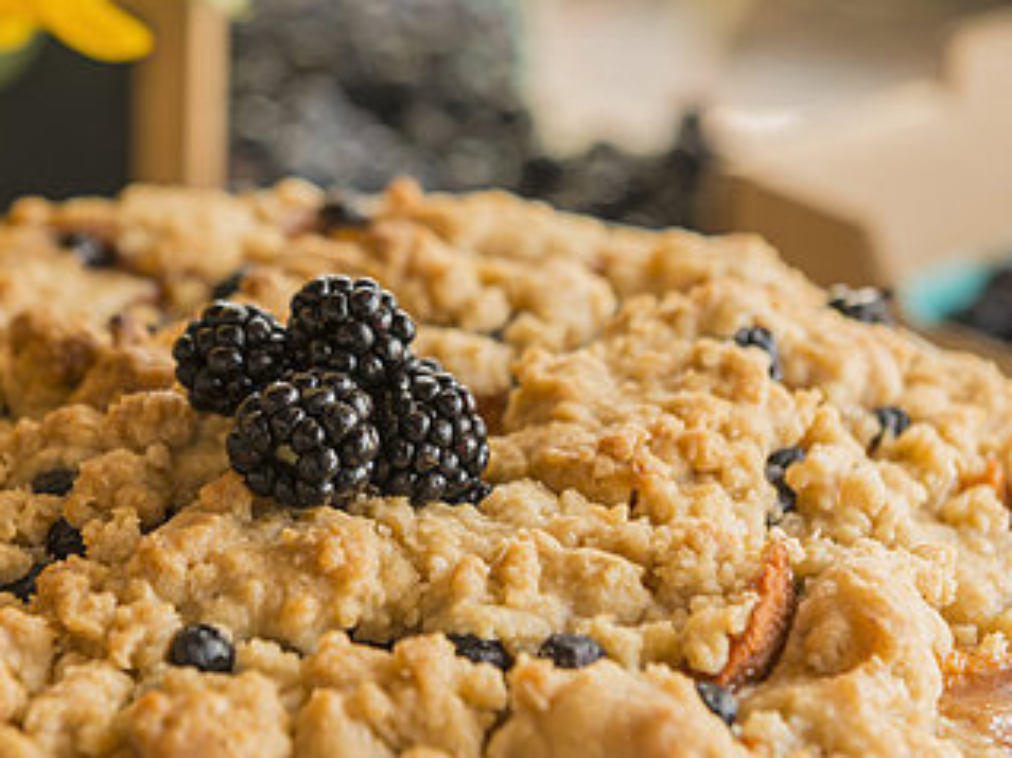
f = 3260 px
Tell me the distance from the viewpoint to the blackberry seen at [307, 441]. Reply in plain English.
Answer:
The blackberry seen at [307, 441] has a depth from the camera of 552 millimeters.
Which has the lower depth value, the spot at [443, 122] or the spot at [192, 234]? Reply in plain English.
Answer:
When the spot at [443, 122] and the spot at [192, 234] are compared by distance to the camera, the closer is the spot at [192, 234].
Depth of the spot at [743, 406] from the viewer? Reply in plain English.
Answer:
The range from the camera to the spot at [743, 406] is 589 millimeters.
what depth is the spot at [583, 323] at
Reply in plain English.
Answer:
The z-distance from the camera to the spot at [583, 323] is 626 millimeters.
